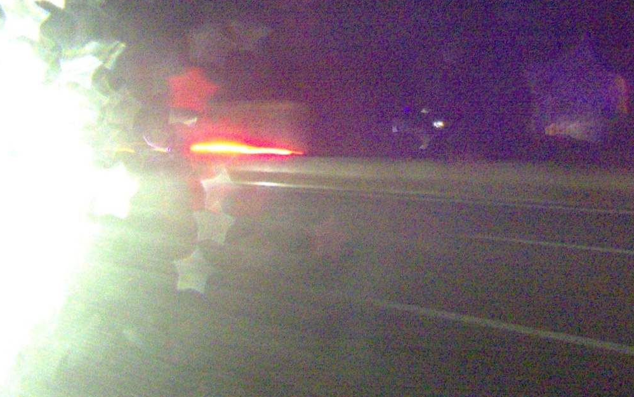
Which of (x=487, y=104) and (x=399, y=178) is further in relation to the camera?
(x=487, y=104)

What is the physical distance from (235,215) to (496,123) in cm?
3356

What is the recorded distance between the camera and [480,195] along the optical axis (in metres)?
13.9

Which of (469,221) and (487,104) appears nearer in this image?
(469,221)

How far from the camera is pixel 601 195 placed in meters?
12.7

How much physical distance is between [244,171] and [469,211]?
26.4ft

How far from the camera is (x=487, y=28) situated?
41563 mm

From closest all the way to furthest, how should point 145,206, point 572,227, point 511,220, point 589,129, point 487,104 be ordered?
point 572,227 < point 511,220 < point 145,206 < point 589,129 < point 487,104

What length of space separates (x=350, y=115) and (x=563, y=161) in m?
34.7

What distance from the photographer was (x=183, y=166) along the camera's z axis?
1913cm

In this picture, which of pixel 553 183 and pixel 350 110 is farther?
pixel 350 110

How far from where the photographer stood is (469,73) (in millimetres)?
41454

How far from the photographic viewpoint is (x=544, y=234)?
890cm

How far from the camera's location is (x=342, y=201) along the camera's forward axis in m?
13.6

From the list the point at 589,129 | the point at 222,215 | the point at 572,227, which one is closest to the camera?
the point at 572,227

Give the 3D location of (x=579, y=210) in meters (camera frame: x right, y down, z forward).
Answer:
(4.46, 0.16, 11.59)

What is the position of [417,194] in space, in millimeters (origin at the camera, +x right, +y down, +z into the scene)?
(2234, -115, 14756)

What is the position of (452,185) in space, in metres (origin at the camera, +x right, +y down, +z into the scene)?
(2.91, -0.30, 14.28)

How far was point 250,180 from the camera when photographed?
1744 centimetres

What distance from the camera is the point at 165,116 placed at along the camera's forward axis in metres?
43.5

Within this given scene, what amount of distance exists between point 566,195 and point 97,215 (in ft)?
29.3

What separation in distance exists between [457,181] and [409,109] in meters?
31.7

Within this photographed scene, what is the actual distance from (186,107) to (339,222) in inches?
1333
